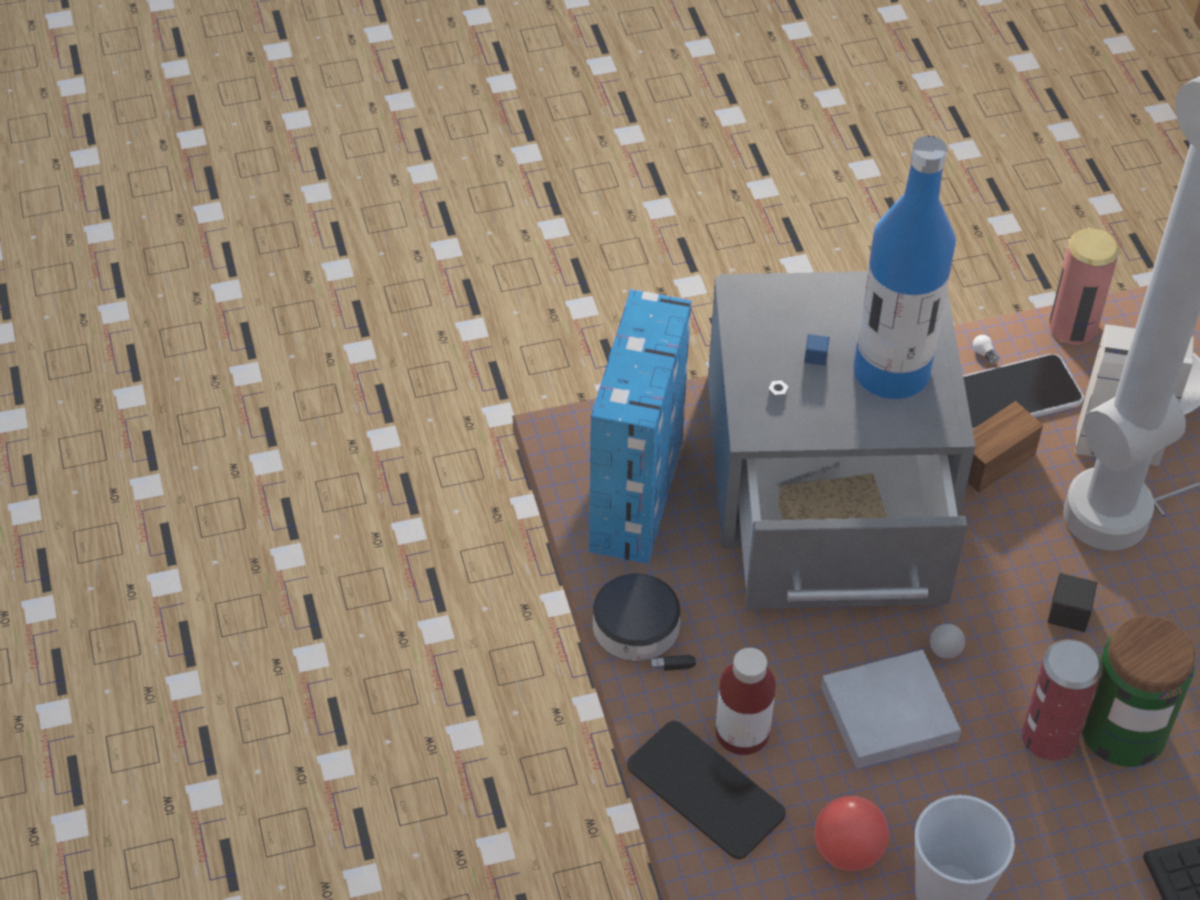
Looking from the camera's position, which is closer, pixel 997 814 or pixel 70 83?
pixel 997 814

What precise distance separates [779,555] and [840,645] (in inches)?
4.97

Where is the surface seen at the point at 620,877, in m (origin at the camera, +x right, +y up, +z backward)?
(0.025, -0.522, -2.744)

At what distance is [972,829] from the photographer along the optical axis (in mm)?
2003

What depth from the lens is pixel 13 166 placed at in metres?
3.492

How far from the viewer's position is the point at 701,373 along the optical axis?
3244mm

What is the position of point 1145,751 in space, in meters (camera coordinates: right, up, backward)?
(0.507, -0.280, -2.090)

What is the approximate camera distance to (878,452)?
215.5cm

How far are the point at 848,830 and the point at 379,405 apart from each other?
1375mm

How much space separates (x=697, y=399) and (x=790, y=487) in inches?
7.14

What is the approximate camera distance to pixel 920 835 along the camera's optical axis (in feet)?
6.485

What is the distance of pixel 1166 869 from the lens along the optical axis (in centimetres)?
203.2

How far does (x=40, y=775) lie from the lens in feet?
9.267

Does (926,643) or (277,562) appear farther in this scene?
(277,562)

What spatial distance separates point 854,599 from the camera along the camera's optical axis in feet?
7.017

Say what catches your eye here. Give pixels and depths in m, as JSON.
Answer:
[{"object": "ball", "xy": [947, 641], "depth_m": 2.166}, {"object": "box", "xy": [890, 709], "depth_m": 2.128}]

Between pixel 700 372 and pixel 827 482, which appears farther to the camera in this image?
pixel 700 372

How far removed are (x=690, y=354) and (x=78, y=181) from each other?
99.8 centimetres
